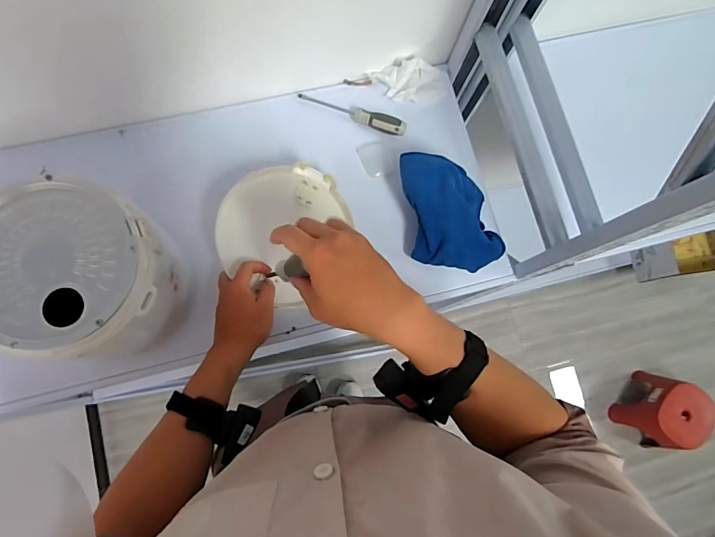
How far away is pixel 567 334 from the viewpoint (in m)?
1.821

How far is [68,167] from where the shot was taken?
0.628m

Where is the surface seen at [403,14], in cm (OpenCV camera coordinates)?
(7.0, -39.6, 65.4)

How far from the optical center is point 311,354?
1.530m

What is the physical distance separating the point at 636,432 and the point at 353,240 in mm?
1789

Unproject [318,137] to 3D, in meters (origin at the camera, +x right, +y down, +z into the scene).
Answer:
(-0.068, -0.221, 0.691)

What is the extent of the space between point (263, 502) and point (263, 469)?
4.9 cm

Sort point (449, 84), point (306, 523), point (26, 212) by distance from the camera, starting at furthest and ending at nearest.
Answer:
point (449, 84) > point (26, 212) > point (306, 523)

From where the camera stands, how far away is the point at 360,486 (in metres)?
0.285

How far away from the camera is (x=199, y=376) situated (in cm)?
46.6

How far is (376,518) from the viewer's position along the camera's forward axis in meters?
0.246

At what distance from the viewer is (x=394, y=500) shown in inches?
10.23

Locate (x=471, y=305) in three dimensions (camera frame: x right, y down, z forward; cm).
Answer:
(45.6, 15.1, 161.3)

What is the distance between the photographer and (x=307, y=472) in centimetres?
31.7

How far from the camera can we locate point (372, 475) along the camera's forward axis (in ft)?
0.970

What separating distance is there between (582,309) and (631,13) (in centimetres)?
127.9

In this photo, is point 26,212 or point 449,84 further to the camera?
point 449,84

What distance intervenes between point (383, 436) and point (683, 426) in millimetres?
1606

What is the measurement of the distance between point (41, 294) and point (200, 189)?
1.010 ft

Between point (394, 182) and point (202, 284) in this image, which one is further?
point (394, 182)

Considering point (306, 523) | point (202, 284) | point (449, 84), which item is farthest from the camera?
point (449, 84)

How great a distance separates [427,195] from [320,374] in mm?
1089

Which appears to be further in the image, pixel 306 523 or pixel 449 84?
pixel 449 84
